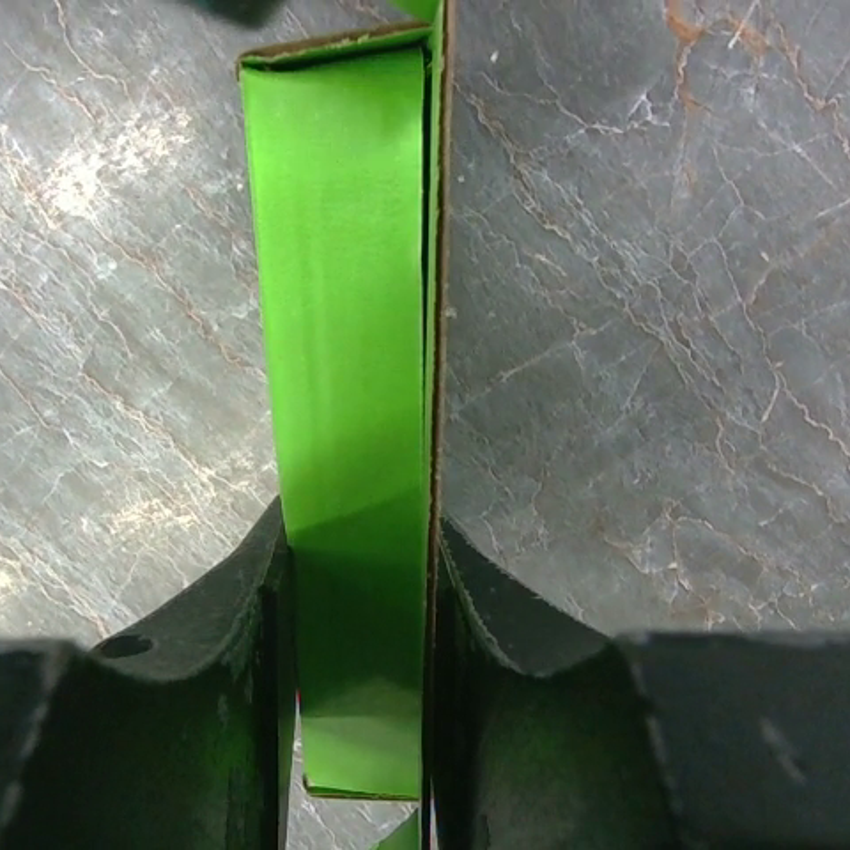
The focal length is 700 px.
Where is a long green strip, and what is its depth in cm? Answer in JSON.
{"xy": [333, 131], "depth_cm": 8.3}
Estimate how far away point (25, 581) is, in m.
0.208
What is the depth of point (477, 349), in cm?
18.7
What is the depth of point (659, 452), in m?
0.194
